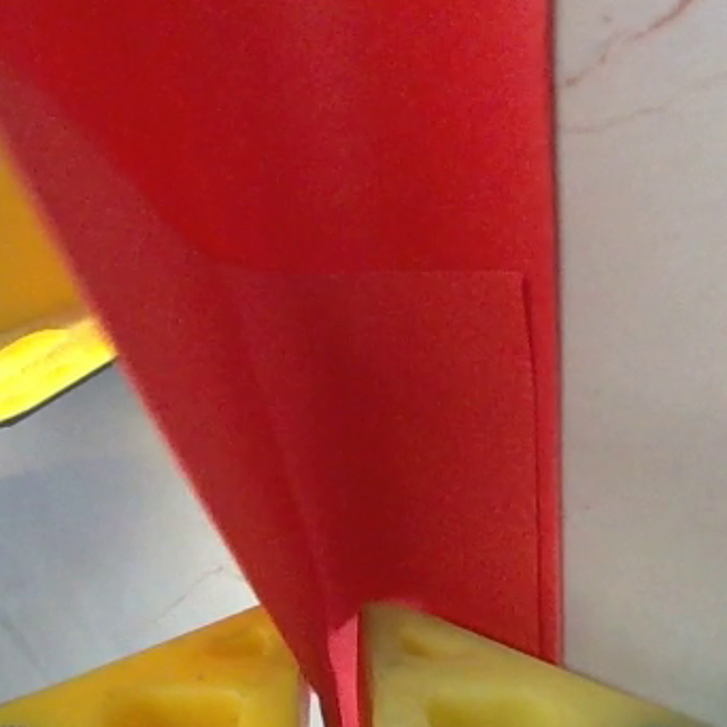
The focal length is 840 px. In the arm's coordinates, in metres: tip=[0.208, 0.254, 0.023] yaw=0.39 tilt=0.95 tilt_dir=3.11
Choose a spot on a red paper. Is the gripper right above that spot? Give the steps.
Red paper: at (258, 56)
Spot straight below the gripper: (338, 639)
Offset right in the picture ≈ -0.017 m
Offset up in the picture ≈ 0.066 m
Picture right, in the arm's axes = (cos(yaw), sin(yaw)) = (cos(0.39), sin(0.39)) = (0.925, 0.380)
Picture up, in the arm's axes = (-sin(yaw), cos(yaw)) = (-0.380, 0.925)
Move = offset right × picture right + offset up × picture up = -0.017 × (0.925, 0.380) + 0.066 × (-0.380, 0.925) = (-0.041, 0.055) m
New position = tip + move = (0.208, 0.254) + (-0.041, 0.055) = (0.167, 0.309) m
Length of the move = √((-0.041)² + 0.055²) = 0.069 m
Lined up (within 0.02 m)? 0.069 ≥ 0.02, so no
